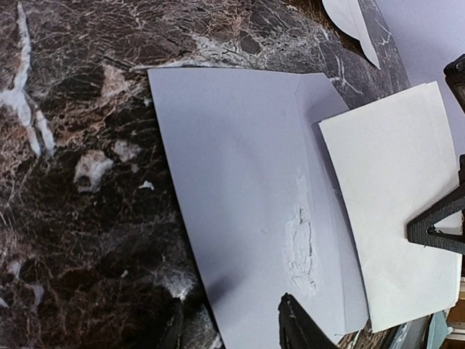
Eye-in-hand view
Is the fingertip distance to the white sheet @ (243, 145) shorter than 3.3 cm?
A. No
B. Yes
A
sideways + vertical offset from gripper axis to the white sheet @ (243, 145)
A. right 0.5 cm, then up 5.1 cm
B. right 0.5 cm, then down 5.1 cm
A
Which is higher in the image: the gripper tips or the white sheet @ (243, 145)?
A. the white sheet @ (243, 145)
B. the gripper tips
A
